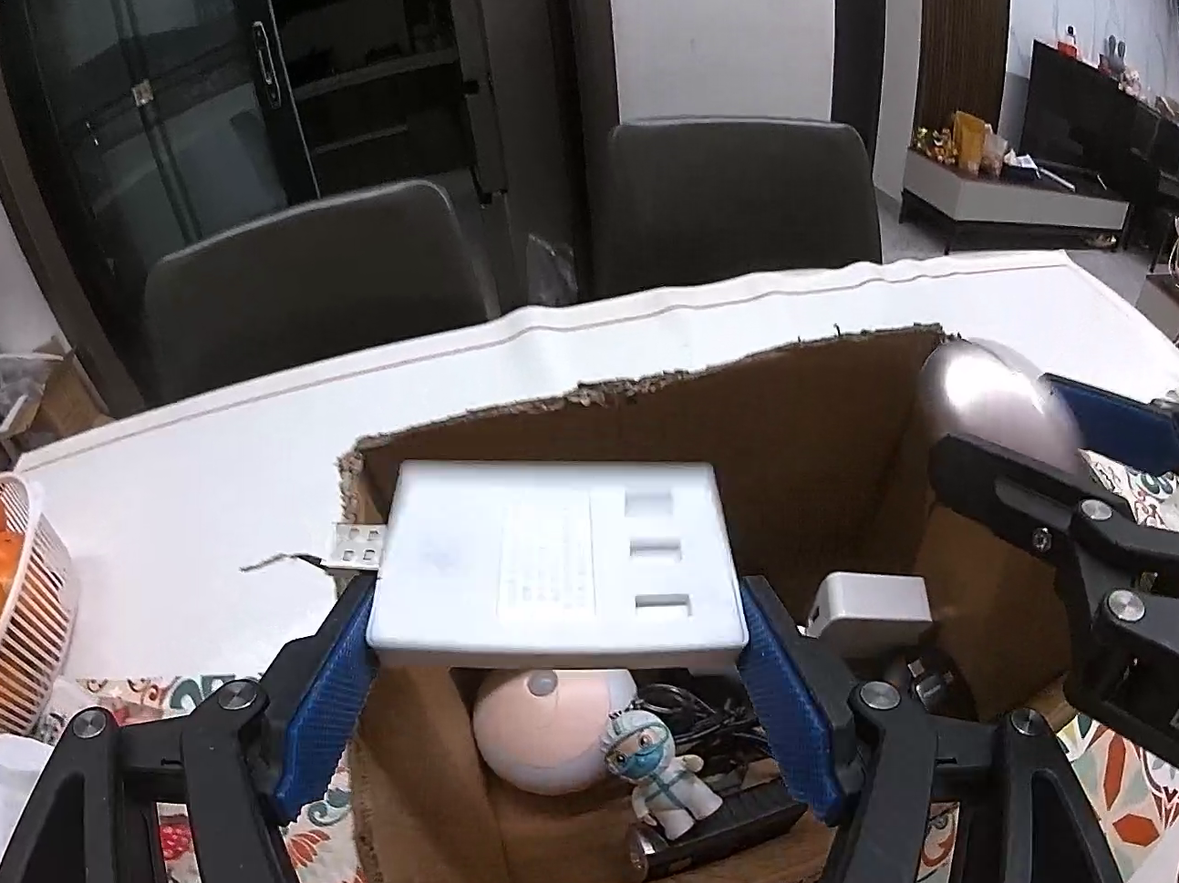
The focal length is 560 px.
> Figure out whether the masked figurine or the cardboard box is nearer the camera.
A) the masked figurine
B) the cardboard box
A
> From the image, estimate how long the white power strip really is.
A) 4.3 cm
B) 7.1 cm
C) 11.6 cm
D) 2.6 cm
B
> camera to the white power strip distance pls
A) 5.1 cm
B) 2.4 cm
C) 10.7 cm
C
